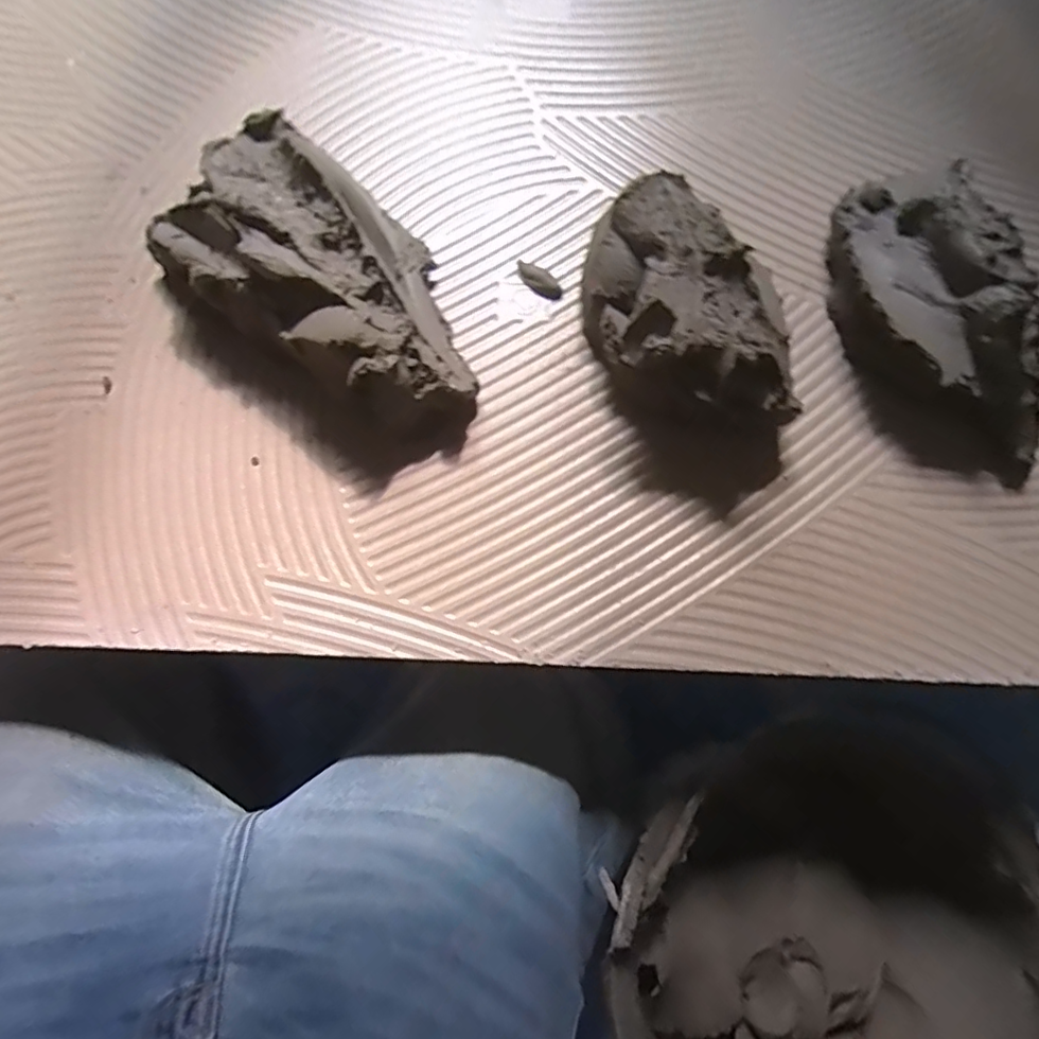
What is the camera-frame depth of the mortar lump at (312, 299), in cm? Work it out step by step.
Opposite edges: (151, 219), (461, 438)
Physical span parallel to the image plane ≈ 21.1 cm
Apparent span = sqrt((461 - 151)^2 + (438 - 219)^2) = 380 px
Focal length ≈ 620 px
Depth = focal length * physical span / apparent span = 620 * 21.1 / 380 = 34.4 cm
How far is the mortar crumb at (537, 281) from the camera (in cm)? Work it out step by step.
Opposite edges: (517, 270), (563, 293)
Physical span parallel to the image plane ≈ 3.2 cm
Apparent span = sqrt((563 - 517)^2 + (293 - 270)^2) = 51 px
Depth = focal length * physical span / apparent span = 620 * 3.2 / 51 = 38.9 cm
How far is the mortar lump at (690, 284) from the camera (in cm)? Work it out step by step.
Opposite edges: (608, 207), (792, 422)
Physical span parallel to the image plane ≈ 15.6 cm
Apparent span = sqrt((792 - 608)^2 + (422 - 207)^2) = 283 px
Depth = focal length * physical span / apparent span = 620 * 15.6 / 283 = 34.2 cm
